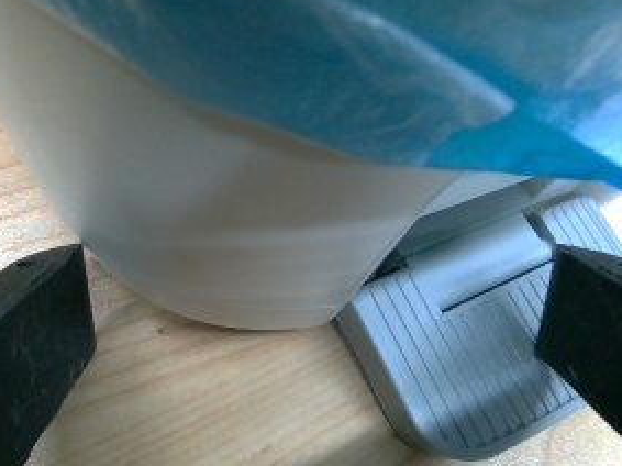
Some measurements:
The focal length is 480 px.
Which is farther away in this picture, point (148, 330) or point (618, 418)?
That's point (148, 330).

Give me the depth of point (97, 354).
9.4 cm or so.

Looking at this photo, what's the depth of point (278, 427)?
Close to 9.5 cm.

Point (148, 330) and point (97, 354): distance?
approx 1.1 cm

